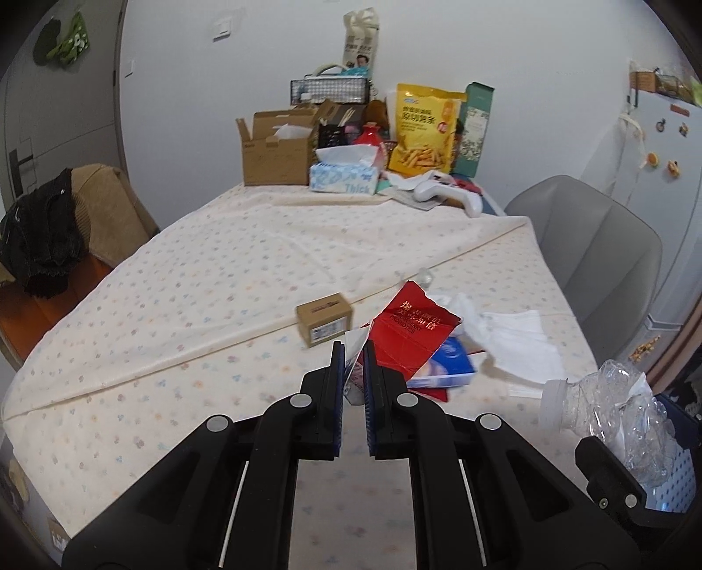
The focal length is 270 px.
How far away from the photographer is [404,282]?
326 mm

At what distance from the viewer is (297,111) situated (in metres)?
0.557

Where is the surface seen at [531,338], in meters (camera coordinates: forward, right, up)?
(0.230, 0.186, -0.060)

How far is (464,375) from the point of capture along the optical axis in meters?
0.191

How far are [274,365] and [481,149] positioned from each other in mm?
1018

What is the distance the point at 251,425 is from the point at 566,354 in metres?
0.335

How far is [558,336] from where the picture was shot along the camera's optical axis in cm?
25.9

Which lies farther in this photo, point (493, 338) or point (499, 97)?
point (499, 97)

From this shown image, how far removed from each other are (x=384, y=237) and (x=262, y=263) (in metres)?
0.178

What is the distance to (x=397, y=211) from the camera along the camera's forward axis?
1.641 ft

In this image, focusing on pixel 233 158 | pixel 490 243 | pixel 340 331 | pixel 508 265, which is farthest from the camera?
pixel 233 158

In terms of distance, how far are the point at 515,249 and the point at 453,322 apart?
370 mm

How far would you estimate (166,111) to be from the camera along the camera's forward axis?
91.2 centimetres

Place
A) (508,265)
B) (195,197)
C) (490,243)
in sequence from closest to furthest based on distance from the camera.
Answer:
1. (508,265)
2. (490,243)
3. (195,197)

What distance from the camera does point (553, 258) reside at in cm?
55.0

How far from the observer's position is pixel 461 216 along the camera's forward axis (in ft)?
1.683

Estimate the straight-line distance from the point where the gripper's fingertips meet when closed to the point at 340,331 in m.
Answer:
0.120

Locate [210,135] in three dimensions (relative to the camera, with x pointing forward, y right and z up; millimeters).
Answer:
(971, -631, 657)

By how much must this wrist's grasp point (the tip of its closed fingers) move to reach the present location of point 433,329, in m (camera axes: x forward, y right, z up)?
(0.035, 0.053, 0.004)

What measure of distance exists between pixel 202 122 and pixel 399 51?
88.9 cm

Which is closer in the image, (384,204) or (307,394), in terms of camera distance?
(307,394)

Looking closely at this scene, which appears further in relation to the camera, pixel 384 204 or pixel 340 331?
pixel 384 204

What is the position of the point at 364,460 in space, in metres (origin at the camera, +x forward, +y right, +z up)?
(0.161, 0.010, -0.127)

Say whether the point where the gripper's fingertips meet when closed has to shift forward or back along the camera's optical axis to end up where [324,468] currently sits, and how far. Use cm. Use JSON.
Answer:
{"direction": "forward", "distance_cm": 2.3}

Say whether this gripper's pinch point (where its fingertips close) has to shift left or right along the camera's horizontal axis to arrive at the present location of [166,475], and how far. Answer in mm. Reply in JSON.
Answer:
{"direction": "left", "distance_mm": 44}

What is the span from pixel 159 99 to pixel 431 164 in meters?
1.345

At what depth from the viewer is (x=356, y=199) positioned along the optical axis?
502 mm
